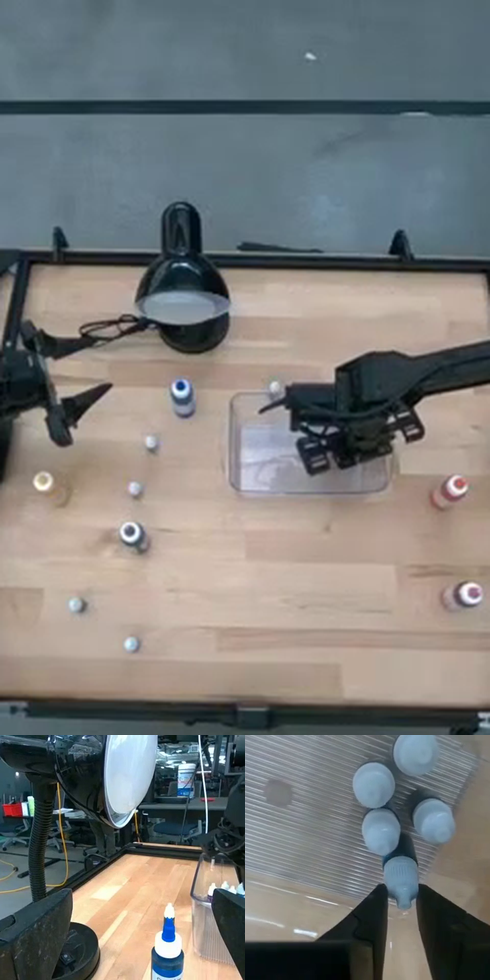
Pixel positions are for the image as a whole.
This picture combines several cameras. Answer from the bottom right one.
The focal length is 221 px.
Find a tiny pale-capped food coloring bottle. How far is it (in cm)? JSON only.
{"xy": [401, 874], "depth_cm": 10.1}
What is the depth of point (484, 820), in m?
0.135
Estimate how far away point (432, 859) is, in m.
0.147
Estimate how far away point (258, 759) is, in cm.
11.8
